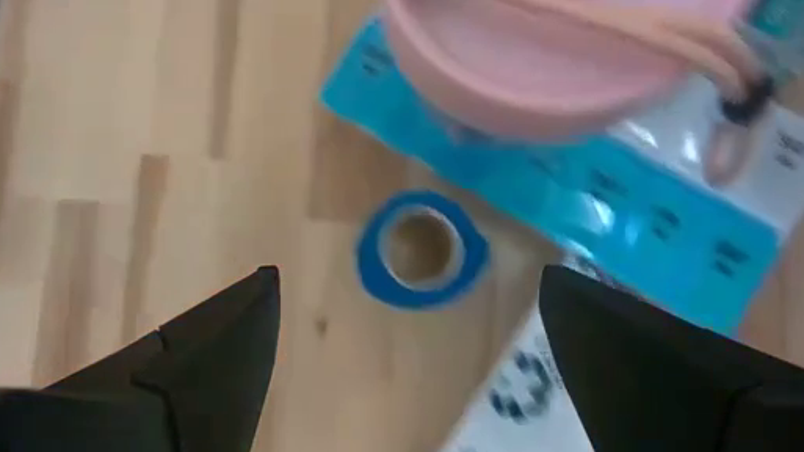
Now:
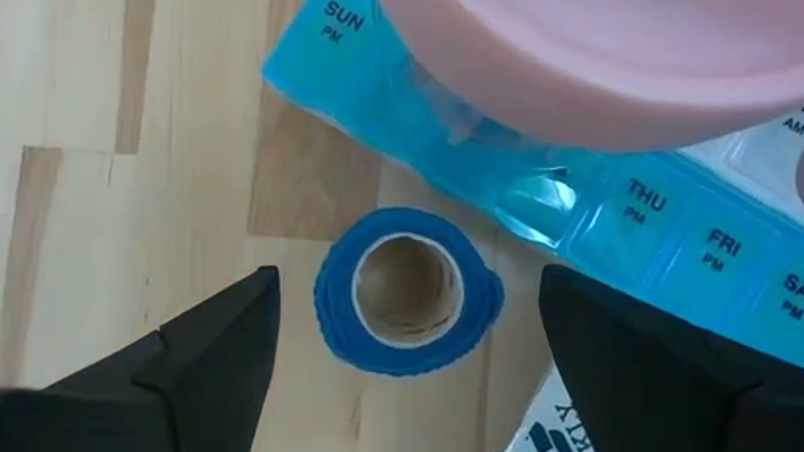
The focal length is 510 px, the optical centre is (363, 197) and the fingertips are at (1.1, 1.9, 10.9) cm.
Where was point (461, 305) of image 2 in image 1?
[462, 260]
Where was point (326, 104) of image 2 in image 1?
[367, 119]
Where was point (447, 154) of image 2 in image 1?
[452, 153]
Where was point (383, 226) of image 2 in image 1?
[407, 206]
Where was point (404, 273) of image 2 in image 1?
[422, 237]
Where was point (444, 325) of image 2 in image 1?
[451, 275]
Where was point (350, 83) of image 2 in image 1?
[383, 104]
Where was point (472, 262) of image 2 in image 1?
[468, 230]
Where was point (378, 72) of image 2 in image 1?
[403, 95]
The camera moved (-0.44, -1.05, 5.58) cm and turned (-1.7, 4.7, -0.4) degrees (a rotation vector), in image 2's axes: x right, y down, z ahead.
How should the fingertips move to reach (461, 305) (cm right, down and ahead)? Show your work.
Same point in image 1: (462, 260)
Lens distortion: small
Corrected for the turn = (462, 260) rotated by (1.7, -4.7, 0.4) degrees = (419, 245)
Disparity in y = 245 - 305 = -60 px
Pixels from centre = 245 - 197 = 48 px
Depth = (focal length * move down - pixels from centre * move ahead) / disparity = (510 * (-1.05) - 48 * 5.58) / (-60) = (-535.5 - 267.84) / (-60) = -803.34 / (-60) = 13.4 cm
Right of the camera = (x - centre x) * depth / focal length = (461 - 363) * 13.4 / 510 = 2.6 cm
Down from the camera = (y - centre y) * depth / focal length = (305 - 197) * 13.4 / 510 = 2.8 cm
From the fingertips = (right, down, depth) - fingertips = (2.6, 2.8, 13.4) - (1.1, 1.9, 10.9) = (1.5, 0.9, 2.5) cm
Would the fingertips close on that exact spot? no
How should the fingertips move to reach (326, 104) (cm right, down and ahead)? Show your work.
Same point in image 1: (367, 119)
Lens distortion: small
Corrected for the turn = (367, 119) rotated by (1.7, -4.7, 0.4) degrees = (326, 103)
Disparity in y = 103 - 104 = -1 px, too small to triangulate
Depth ~ 15.5 cm
Right of the camera = (x - centre x) * depth / focal length = (326 - 363) * 15.5 / 510 = -1.1 cm
Down from the camera = (y - centre y) * depth / focal length = (104 - 197) * 15.5 / 510 = -2.8 cm
From the fingertips = (right, down, depth) - fingertips = (-1.1, -2.8, 15.5) - (1.1, 1.9, 10.9) = (-2.2, -4.7, 4.6) cm
Would the fingertips close on that exact spot? no
